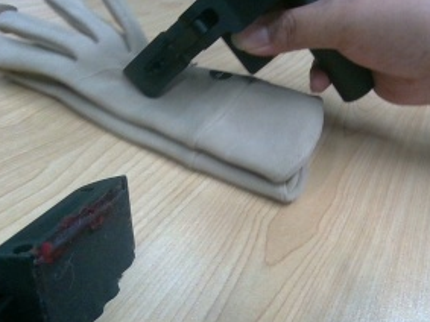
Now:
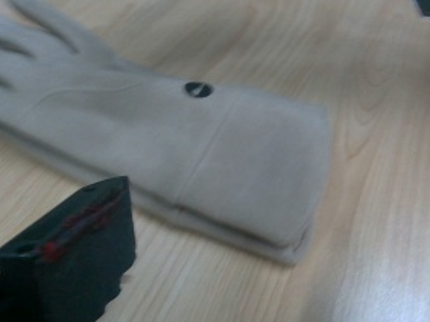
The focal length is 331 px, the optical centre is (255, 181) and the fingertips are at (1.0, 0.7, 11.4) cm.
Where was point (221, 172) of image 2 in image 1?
[233, 126]
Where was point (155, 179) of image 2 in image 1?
[179, 129]
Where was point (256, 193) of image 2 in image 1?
[260, 142]
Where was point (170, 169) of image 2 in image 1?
[193, 123]
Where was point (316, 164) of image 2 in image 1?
[311, 128]
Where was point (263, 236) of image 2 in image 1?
[263, 172]
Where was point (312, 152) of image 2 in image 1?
[307, 118]
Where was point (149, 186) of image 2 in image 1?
[174, 133]
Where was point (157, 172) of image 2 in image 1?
[182, 123]
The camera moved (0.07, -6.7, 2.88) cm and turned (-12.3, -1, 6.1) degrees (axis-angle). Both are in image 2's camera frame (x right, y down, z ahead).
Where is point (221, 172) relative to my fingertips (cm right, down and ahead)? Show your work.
Match in image 1: (233, 126)
Lens distortion: small
Without the rotation = (233, 126) rotated by (12.3, 1, -6.1) degrees = (228, 52)
Parallax in y = 52 - 172 = -120 px
Pixels from centre = 52 - 181 = -129 px
Depth = (focal length * move down - pixels from centre * move ahead) / parallax = (331 * (-6.7) - (-129) * 2.88) / (-120) = (-2217.7 - (-371.52)) / (-120) = -1846.18 / (-120) = 15.4 cm
Right of the camera = (x - centre x) * depth / focal length = (221 - 255) * 15.4 / 331 = -1.6 cm
Down from the camera = (y - centre y) * depth / focal length = (172 - 181) * 15.4 / 331 = -0.4 cm
From the fingertips = (right, down, depth) - fingertips = (-1.6, -0.4, 15.4) - (1.0, 0.7, 11.4) = (-2.6, -1.1, 4.0) cm
Between the fingers? no
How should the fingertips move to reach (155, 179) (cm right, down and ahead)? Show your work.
Match in image 1: (179, 129)
Lens distortion: small
Without the rotation = (179, 129) rotated by (12.3, 1, -6.1) degrees = (172, 62)
Parallax in y = 62 - 179 = -117 px
Pixels from centre = 62 - 181 = -119 px
Depth = (focal length * move down - pixels from centre * move ahead) / parallax = (331 * (-6.7) - (-119) * 2.88) / (-117) = (-2217.7 - (-342.72)) / (-117) = -1874.98 / (-117) = 16.0 cm
Right of the camera = (x - centre x) * depth / focal length = (155 - 255) * 16.0 / 331 = -4.8 cm
Down from the camera = (y - centre y) * depth / focal length = (179 - 181) * 16.0 / 331 = -0.1 cm
From the fingertips = (right, down, depth) - fingertips = (-4.8, -0.1, 16.0) - (1.0, 0.7, 11.4) = (-5.8, -0.8, 4.6) cm
Between the fingers? no
